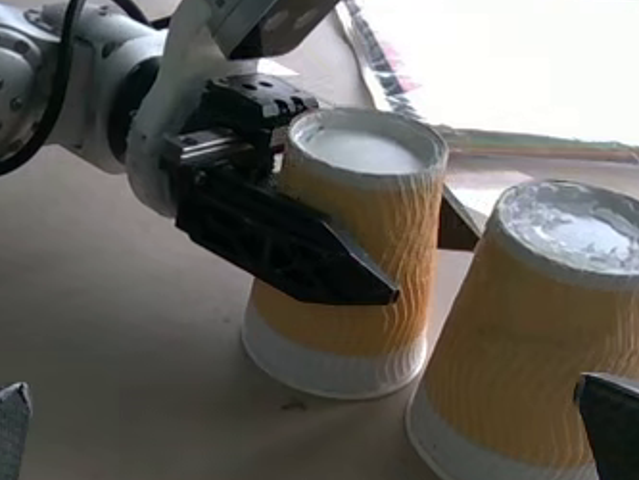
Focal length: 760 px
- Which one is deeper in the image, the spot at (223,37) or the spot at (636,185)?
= spot at (636,185)
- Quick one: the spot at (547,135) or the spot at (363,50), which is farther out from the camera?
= spot at (363,50)
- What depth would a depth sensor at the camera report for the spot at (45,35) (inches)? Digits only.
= 11.3
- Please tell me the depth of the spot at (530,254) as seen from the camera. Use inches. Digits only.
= 8.5
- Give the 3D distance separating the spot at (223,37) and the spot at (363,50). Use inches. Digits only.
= 11.2
